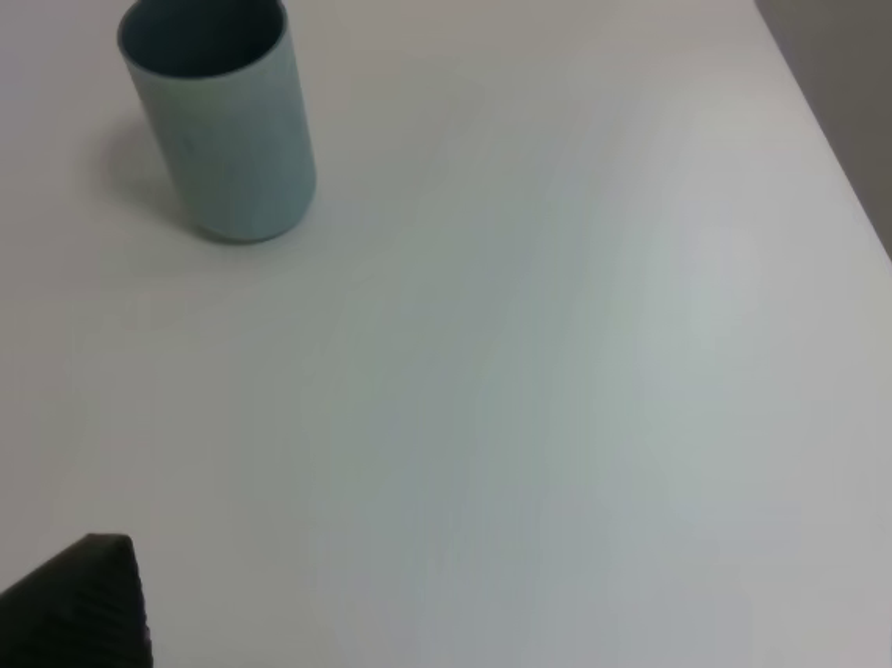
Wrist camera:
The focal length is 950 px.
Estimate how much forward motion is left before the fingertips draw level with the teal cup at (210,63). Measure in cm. 37.5
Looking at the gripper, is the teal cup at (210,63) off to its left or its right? left
